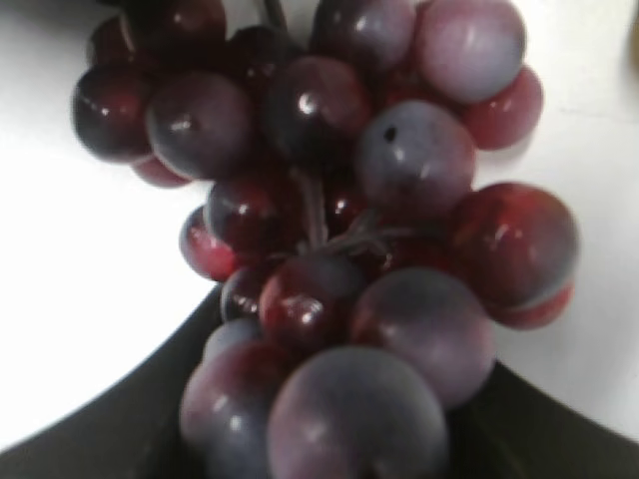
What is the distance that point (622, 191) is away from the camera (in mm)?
120

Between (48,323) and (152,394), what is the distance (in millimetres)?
89

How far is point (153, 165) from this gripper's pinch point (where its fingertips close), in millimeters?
54

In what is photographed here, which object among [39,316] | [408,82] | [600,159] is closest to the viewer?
[408,82]

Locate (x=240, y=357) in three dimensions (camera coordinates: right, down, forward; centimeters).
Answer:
(-1.2, 2.0, 7.1)

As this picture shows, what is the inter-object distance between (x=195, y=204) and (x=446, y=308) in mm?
86

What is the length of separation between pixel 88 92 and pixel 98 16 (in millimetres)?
52

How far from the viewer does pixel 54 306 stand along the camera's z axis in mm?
144

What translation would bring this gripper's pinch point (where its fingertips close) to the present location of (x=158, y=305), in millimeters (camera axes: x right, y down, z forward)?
(-45, -1, 19)

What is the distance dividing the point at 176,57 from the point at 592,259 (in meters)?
0.109

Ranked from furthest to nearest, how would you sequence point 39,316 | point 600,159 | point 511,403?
point 39,316 > point 600,159 > point 511,403

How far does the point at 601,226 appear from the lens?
0.122 metres

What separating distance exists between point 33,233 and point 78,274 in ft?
0.058

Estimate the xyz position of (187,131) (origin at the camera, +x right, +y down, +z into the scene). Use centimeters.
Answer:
(-2.3, -1.5, 8.4)

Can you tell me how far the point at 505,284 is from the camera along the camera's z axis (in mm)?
78

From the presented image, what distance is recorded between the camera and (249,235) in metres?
0.094

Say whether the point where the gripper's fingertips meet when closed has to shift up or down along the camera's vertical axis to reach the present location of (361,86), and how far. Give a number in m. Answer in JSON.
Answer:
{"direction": "up", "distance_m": 0.050}

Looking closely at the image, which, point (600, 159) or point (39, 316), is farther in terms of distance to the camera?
point (39, 316)

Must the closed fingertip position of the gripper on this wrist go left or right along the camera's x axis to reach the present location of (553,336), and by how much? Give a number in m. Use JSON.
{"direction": "right", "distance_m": 0.061}

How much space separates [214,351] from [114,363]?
0.076 meters

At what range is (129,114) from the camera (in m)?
0.091

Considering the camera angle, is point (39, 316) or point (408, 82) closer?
point (408, 82)

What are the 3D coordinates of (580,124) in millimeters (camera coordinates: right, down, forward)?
(62, -23, 119)

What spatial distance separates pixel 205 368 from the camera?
73 millimetres

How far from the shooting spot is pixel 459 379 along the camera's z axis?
6.8cm

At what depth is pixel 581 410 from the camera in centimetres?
12.9

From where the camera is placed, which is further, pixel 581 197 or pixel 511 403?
pixel 581 197
